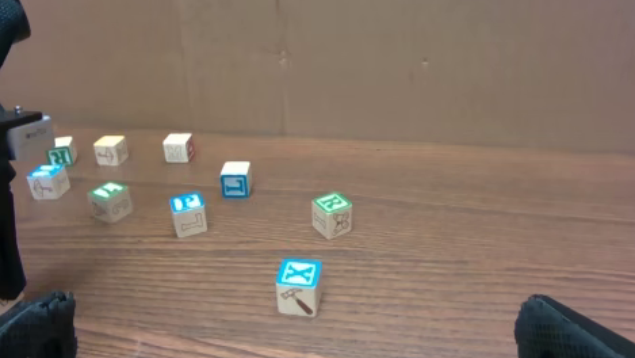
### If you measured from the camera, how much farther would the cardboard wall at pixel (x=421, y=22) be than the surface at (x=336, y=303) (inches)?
Just about 7.4 in.

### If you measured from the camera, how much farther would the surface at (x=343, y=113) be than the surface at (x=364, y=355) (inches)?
Just about 12.2 in.

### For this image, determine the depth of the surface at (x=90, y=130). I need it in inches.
Close to 26.9 in.

